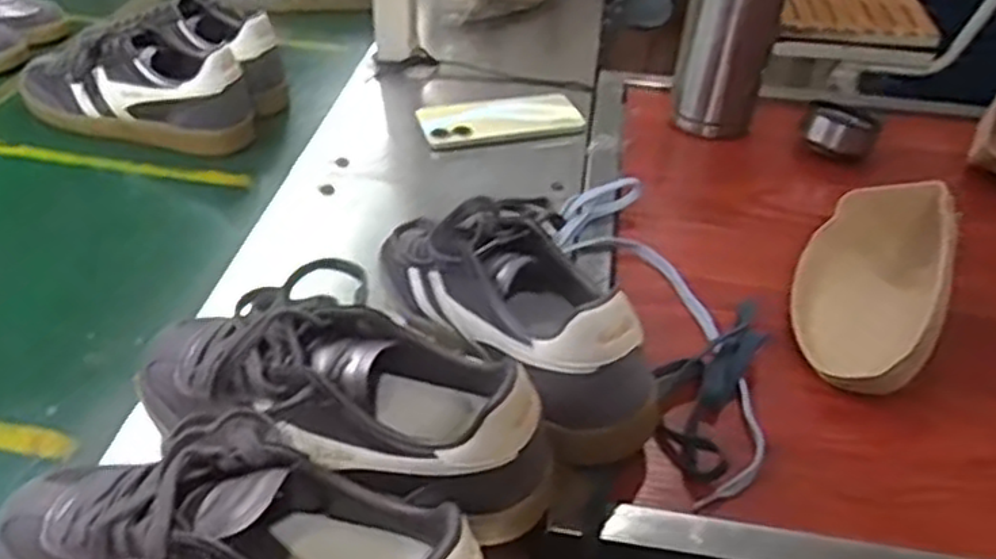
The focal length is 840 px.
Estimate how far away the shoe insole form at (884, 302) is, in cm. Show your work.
Edge pixels: (874, 186), (874, 396)
True size across the view: about 14.0 cm
Apparent size = 396 - 186 = 210 px
Depth = focal length * true size / apparent size = 840 * 14.0 / 210 = 56.0 cm
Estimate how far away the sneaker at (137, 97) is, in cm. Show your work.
Edge pixels: (20, 77), (255, 121)
True size across the view: about 25.2 cm
Apparent size = sqrt((255 - 20)^2 + (121 - 77)^2) = 239 px
Depth = focal length * true size / apparent size = 840 * 25.2 / 239 = 88.6 cm
